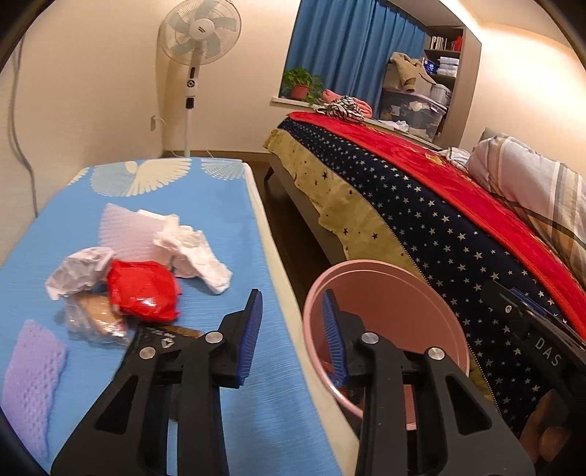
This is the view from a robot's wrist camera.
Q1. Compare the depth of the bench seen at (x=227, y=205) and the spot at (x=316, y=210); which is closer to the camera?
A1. bench seen at (x=227, y=205)

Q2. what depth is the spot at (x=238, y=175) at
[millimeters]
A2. 417

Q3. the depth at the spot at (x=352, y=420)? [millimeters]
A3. 143

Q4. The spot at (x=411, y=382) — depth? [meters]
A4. 0.062

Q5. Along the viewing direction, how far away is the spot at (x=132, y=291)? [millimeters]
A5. 157

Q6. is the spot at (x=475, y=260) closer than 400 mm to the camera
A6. Yes

